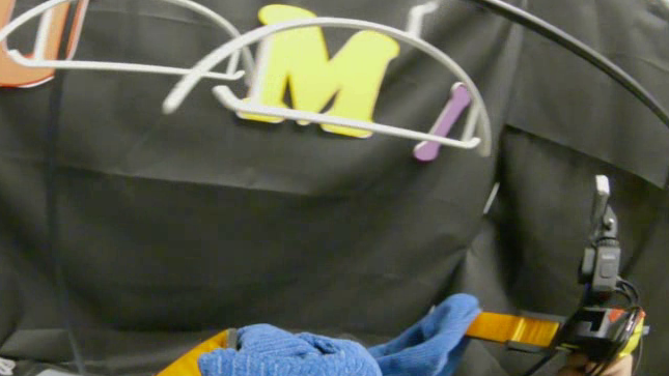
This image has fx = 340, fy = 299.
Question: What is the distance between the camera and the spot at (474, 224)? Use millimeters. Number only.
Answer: 979

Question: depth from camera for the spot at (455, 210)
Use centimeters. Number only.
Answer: 93.4

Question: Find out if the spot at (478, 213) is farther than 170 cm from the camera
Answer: No.

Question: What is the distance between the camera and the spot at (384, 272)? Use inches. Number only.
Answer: 37.7

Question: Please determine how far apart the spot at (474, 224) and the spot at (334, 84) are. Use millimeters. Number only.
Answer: 650

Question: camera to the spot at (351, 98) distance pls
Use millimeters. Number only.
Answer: 718

